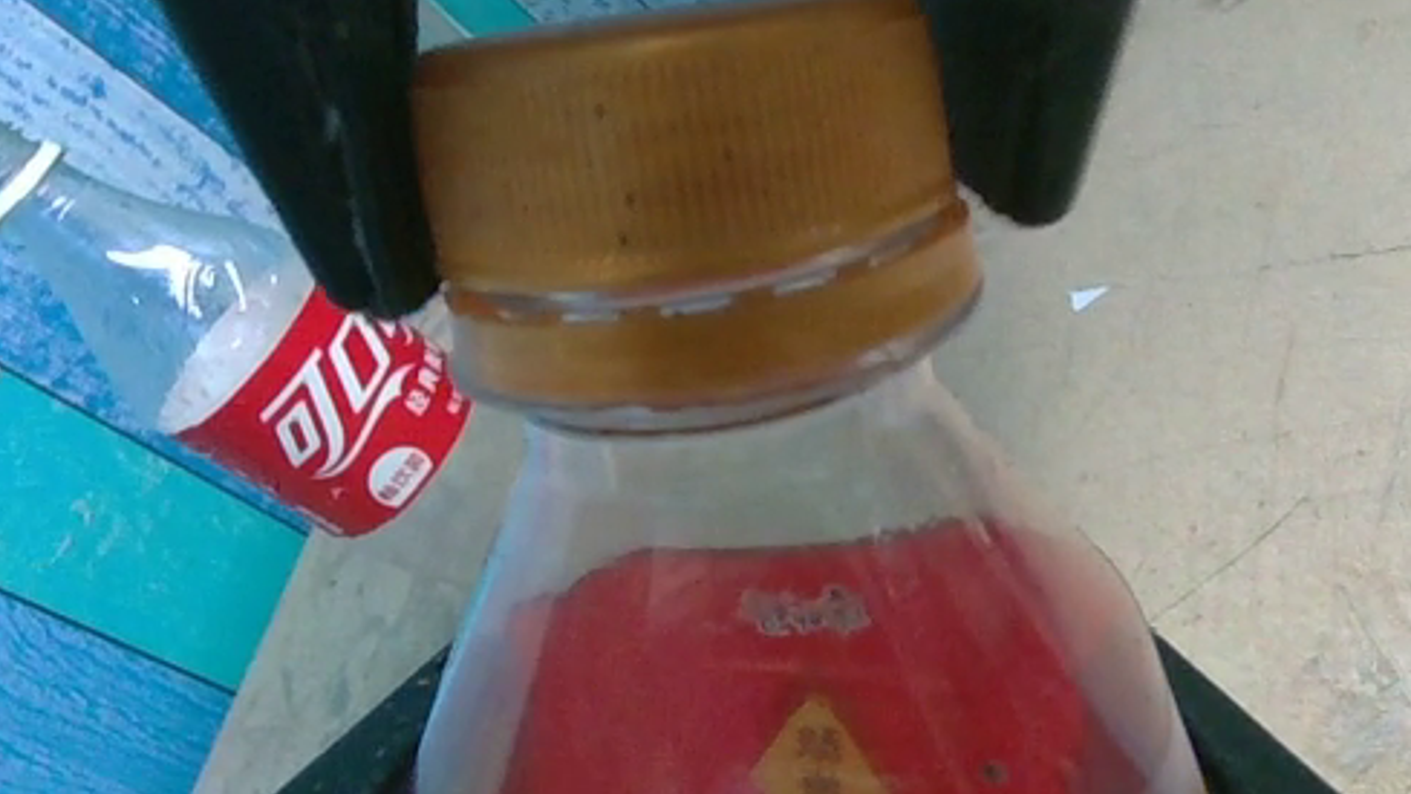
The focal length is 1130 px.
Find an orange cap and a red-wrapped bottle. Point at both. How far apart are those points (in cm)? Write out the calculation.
Orange cap: at (693, 206), depth ≈ 5.5 cm
Red-wrapped bottle: at (797, 708), depth ≈ 6.1 cm
Offset across the image ≈ 2.7 cm
Depth offset = 6.1 - 5.5 = 0.6 cm
Total distance = √(offset across the image² + depth offset²) = √(2.7² + 0.6²) = 2.8 cm
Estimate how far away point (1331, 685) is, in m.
0.256
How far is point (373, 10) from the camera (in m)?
0.062
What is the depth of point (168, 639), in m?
0.572
